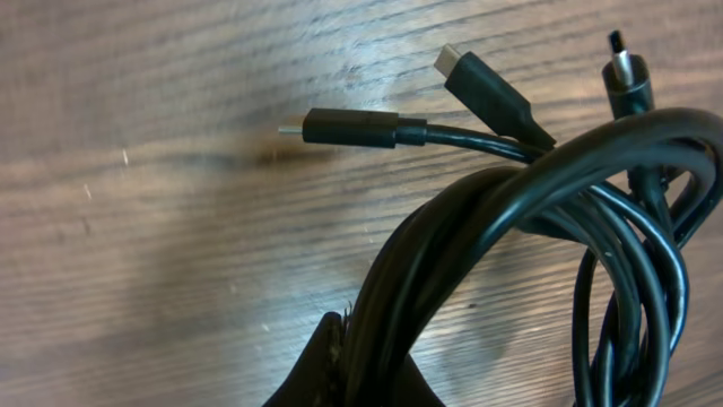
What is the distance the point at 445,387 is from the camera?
7.05 inches

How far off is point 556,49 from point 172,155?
0.528 ft

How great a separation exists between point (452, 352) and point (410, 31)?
14.4 centimetres

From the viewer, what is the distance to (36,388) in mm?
151

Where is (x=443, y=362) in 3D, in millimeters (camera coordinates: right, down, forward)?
(39, 76, 176)

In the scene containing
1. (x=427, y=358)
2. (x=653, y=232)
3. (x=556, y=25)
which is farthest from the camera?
(x=427, y=358)

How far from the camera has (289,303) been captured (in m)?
0.158

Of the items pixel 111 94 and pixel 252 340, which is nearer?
pixel 111 94

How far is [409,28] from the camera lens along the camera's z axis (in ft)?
0.466

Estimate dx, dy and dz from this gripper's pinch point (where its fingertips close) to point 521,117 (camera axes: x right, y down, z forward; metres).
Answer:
(0.043, -0.057, 0.001)

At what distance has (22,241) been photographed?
0.138 m

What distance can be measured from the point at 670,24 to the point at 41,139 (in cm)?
25.7

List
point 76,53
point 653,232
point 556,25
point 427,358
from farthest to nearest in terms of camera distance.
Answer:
point 427,358, point 556,25, point 76,53, point 653,232

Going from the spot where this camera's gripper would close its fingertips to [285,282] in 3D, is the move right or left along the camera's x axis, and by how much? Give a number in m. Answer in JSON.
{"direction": "left", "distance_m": 0.032}

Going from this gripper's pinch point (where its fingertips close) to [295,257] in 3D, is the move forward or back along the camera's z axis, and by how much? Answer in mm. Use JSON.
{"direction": "forward", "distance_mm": 59}

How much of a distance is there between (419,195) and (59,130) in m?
0.139

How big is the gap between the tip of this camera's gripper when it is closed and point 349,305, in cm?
6.8

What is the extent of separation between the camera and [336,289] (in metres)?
0.160

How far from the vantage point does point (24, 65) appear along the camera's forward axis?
0.127 meters

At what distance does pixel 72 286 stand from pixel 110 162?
0.174 feet

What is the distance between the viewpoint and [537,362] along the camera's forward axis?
184 mm

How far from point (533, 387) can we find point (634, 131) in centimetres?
16.0

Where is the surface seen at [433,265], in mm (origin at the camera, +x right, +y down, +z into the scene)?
(12, 11, 65)

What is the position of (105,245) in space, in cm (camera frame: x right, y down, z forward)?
(-10.1, 1.6, 14.3)

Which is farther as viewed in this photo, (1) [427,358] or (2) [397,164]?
(1) [427,358]

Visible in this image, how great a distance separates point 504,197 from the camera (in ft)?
0.228

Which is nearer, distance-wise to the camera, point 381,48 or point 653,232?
point 653,232
